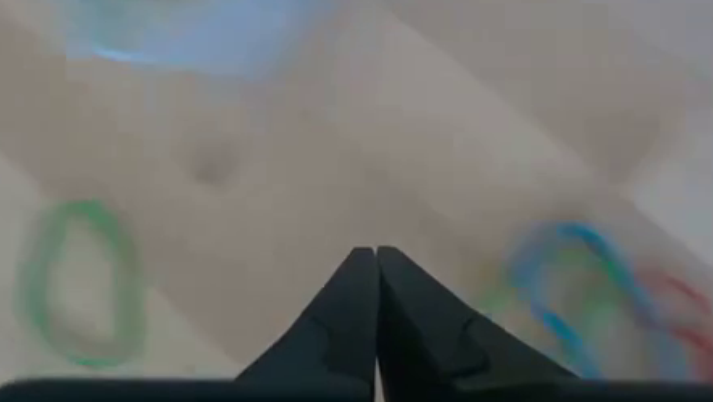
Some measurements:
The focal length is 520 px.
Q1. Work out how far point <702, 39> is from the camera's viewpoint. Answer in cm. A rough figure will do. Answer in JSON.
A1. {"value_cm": 18}

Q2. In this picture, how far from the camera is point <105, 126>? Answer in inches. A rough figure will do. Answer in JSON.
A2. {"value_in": 8}

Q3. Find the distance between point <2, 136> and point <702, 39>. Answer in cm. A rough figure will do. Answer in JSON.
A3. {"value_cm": 27}

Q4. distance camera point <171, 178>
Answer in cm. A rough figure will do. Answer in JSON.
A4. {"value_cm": 20}

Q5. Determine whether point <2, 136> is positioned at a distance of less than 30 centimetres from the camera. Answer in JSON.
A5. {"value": true}

